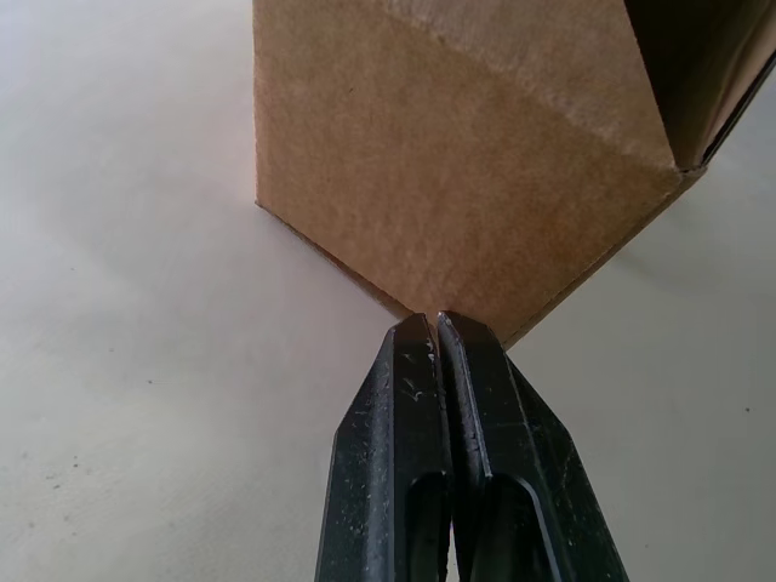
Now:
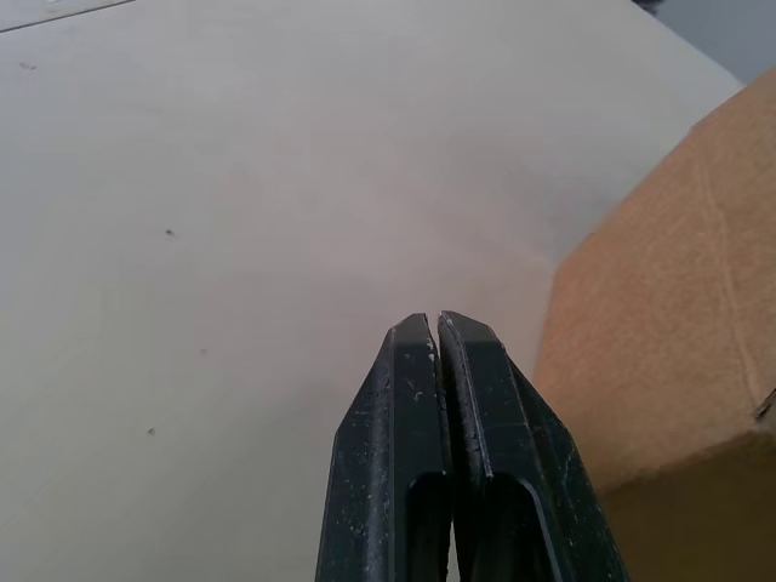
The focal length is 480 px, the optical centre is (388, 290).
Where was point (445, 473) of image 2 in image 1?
on the gripper
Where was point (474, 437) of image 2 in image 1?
on the gripper
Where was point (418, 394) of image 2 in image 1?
on the gripper
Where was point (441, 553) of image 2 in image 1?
on the gripper
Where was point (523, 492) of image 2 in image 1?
on the gripper
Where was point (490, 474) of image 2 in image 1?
on the gripper
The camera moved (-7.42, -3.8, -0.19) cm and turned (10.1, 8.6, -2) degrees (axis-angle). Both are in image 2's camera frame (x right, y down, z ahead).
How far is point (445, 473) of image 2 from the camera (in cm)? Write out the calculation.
In image 1: it moves with the camera, so can't triangulate
Depth by eye ≈ 5.9 cm
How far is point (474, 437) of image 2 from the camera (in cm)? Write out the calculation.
In image 1: it moves with the camera, so can't triangulate
Depth by eye ≈ 6.1 cm
